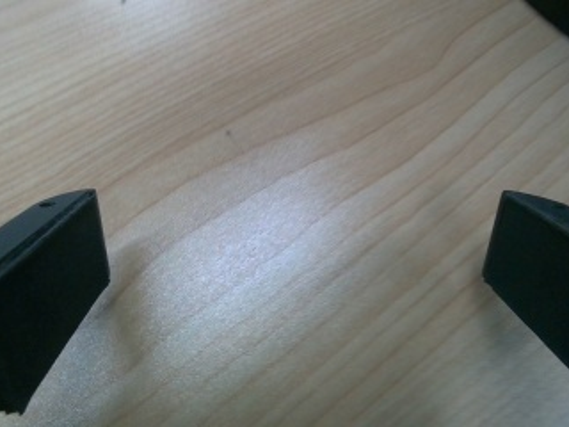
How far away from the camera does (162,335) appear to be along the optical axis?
0.318ft

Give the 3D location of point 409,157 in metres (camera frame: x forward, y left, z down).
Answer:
(0.121, -0.039, -0.017)

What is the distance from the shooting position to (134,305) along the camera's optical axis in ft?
0.326

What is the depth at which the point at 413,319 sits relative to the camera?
10.2 cm

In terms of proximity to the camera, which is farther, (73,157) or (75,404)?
(73,157)

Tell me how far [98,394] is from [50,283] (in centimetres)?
4.0

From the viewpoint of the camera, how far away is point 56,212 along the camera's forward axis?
70 millimetres

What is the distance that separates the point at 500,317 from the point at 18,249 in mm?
111

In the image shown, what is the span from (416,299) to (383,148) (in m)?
0.047

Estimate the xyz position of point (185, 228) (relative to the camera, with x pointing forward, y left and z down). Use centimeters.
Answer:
(10.8, 2.8, 0.4)

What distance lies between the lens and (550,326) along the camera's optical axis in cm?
7.5

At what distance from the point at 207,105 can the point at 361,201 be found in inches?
2.28

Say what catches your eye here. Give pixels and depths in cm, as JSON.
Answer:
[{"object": "table", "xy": [271, 258], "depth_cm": 10.6}]

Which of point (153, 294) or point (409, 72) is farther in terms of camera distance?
point (409, 72)

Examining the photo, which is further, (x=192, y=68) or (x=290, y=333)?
(x=192, y=68)

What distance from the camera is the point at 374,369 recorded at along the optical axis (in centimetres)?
9.7

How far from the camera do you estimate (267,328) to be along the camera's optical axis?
99 mm

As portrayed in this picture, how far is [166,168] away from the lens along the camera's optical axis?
0.376 ft
